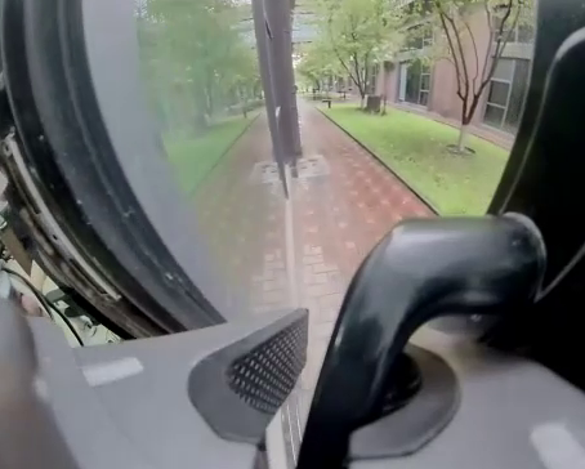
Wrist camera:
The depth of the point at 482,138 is 3.28m.
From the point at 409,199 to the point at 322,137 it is 3.09m.
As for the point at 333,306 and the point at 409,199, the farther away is the point at 409,199.
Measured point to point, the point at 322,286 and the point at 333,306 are 0.17m apart.
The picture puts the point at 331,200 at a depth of 2.22m.
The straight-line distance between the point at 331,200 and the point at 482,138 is 5.08m.
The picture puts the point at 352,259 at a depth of 1.53m.
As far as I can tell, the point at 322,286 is 1.40m from the camera.
